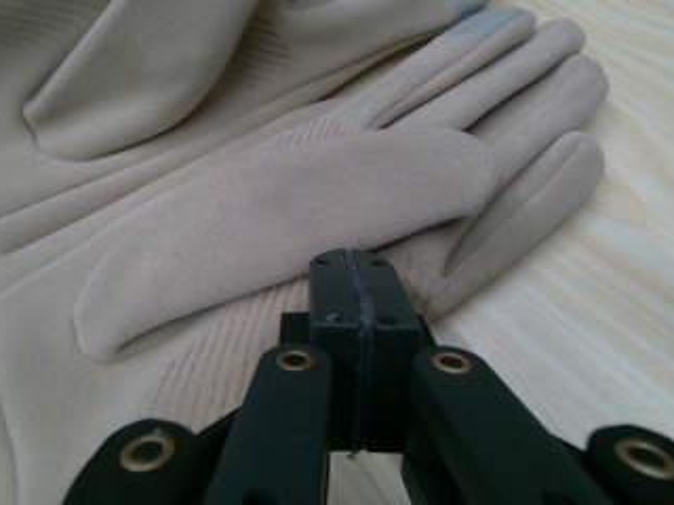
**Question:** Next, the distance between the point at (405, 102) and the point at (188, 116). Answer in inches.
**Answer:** 3.1

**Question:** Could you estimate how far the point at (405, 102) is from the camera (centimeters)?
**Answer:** 13.2

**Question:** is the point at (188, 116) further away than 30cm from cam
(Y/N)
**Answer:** N

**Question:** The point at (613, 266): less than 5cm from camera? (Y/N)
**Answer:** N

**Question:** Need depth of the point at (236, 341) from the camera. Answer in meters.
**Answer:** 0.096

